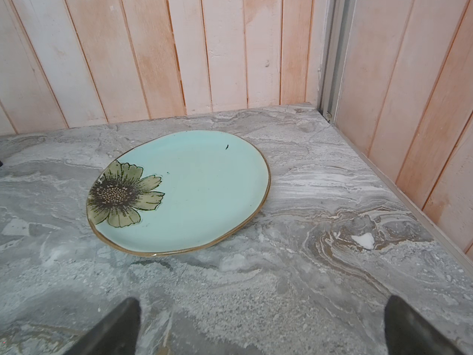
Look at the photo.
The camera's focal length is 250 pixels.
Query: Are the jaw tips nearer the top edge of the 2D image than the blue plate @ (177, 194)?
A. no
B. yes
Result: A
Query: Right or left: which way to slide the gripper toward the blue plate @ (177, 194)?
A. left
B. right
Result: A
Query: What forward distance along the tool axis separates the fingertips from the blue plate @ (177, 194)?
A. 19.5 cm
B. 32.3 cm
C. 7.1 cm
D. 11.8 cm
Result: A
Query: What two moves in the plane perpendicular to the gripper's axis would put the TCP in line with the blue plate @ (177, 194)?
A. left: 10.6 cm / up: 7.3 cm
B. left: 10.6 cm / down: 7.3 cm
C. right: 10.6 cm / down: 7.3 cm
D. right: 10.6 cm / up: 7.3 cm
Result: B
